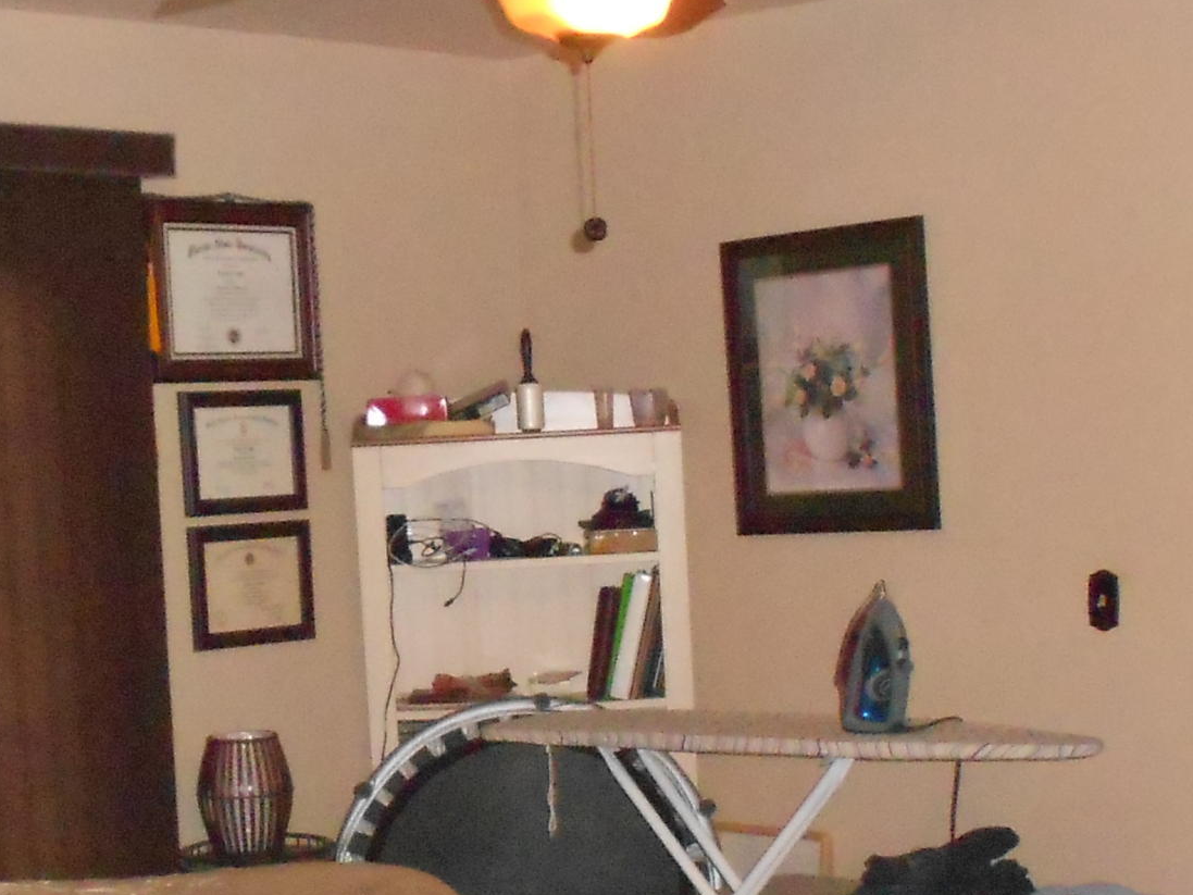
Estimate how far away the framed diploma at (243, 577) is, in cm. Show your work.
Edge pixels: (251, 523), (251, 645)
Real span across the line of sight ≈ 27.7 cm
Span in the image = 645 - 523 = 122 px
Focal length ≈ 2450 px
Depth = focal length × real span / span in the image = 2450 × 27.7 / 122 = 556.3 cm
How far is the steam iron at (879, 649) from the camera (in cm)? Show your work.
Edge pixels: (877, 583), (876, 732)
Real span across the line of sight ≈ 28.9 cm
Span in the image = √((877 - 876)² + (732 - 583)²) = 149 px
Depth = focal length × real span / span in the image = 2450 × 28.9 / 149 = 475.2 cm
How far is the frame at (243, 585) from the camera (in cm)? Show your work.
Edge pixels: (251, 524), (251, 646)
Real span across the line of sight ≈ 27.6 cm
Span in the image = 646 - 524 = 122 px
Depth = focal length × real span / span in the image = 2450 × 27.6 / 122 = 554.3 cm
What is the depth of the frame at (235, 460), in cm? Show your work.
Edge pixels: (180, 452), (308, 452)
Real span across the line of sight ≈ 28.7 cm
Span in the image = 308 - 180 = 128 px
Depth = focal length × real span / span in the image = 2450 × 28.7 / 128 = 549.3 cm
